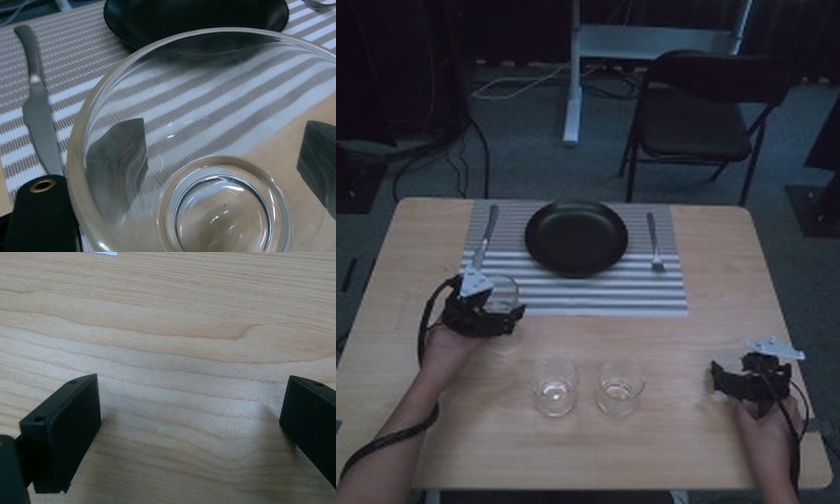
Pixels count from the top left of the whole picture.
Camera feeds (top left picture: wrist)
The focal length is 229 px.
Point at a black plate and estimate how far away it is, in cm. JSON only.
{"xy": [189, 16], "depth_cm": 28.7}
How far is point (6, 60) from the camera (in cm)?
24.0
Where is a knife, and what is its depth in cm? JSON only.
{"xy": [35, 105], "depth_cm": 20.1}
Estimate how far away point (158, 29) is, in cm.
27.0
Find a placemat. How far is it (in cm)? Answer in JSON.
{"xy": [85, 63], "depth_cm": 23.8}
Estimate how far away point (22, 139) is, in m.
0.183
